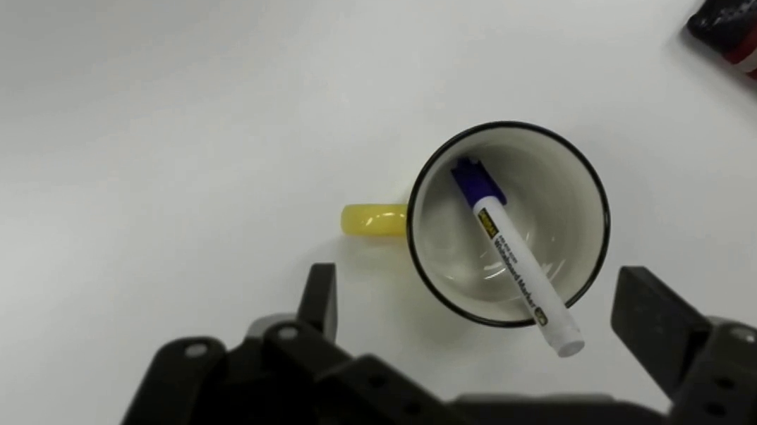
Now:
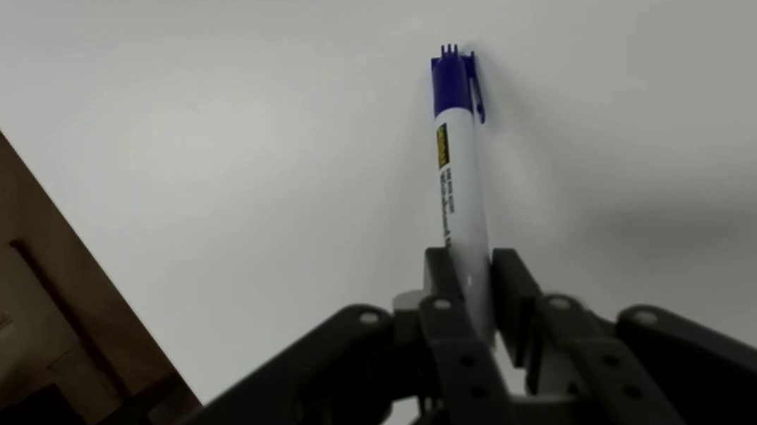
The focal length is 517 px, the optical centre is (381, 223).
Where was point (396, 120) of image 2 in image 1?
out of view
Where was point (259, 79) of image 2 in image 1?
out of view
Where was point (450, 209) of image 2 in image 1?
moved
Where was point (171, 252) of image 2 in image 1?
out of view
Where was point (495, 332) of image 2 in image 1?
on the gripper
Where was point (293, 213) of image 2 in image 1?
out of view
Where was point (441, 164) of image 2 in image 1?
moved
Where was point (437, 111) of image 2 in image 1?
moved
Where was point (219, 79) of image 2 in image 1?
out of view
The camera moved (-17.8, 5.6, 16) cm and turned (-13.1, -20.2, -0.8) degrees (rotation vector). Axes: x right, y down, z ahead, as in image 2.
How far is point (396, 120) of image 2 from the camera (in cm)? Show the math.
In image 1: out of view, so can't triangulate
Depth by eye: about 24.1 cm
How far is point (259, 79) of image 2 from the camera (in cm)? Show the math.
In image 1: out of view, so can't triangulate
Depth by eye: about 25.6 cm
